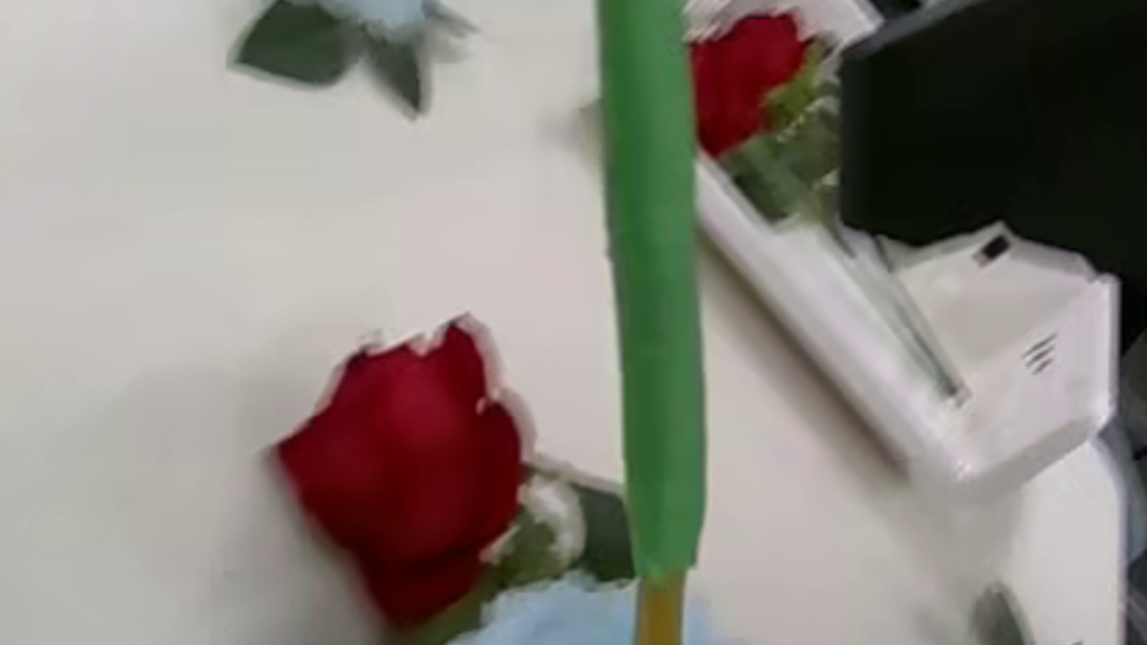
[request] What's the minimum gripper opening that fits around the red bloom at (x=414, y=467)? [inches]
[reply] About 2.8 inches.
